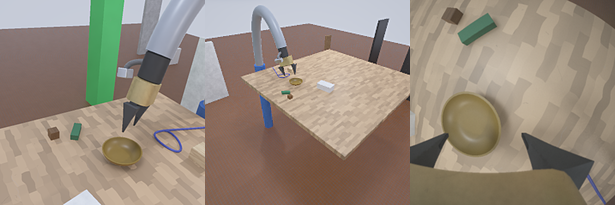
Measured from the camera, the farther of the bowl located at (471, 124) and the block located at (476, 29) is the bowl.
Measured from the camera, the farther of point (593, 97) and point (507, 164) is point (507, 164).
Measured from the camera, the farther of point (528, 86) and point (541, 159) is point (528, 86).
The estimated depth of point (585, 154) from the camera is 16.0 cm.
